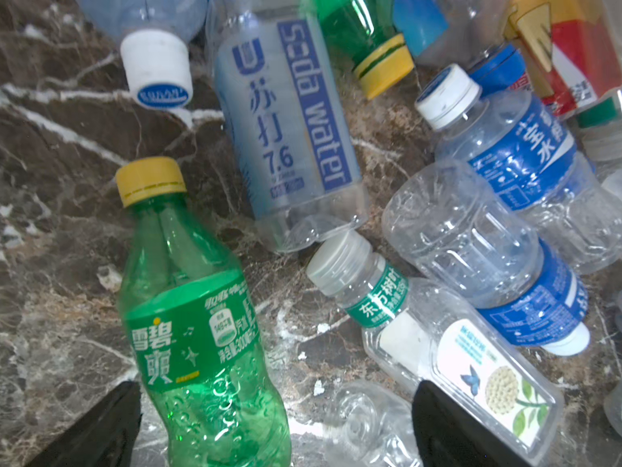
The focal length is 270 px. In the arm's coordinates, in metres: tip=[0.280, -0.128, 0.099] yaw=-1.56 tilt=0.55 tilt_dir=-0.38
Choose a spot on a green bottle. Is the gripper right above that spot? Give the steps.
Green bottle: at (192, 321)
Where the gripper would land: (254, 362)
Offset right in the picture ~ -0.028 m
Offset up in the picture ~ 0.021 m
Picture right, in the arm's axes = (cos(yaw), sin(yaw)) = (cos(-1.56), sin(-1.56)) = (0.011, -1.000)
Picture up, in the arm's axes = (-sin(yaw), cos(yaw)) = (1.000, 0.011)
Move = offset right * picture right + offset up * picture up = -0.028 * (0.011, -1.000) + 0.021 * (1.000, 0.011) = (0.021, 0.028) m
New position = tip + move = (0.280, -0.128) + (0.021, 0.028) = (0.301, -0.100) m
Length of the move = sqrt(0.021**2 + 0.028**2) = 0.035 m
Lined up (within 0.02 m)? 0.035 >= 0.02, so no
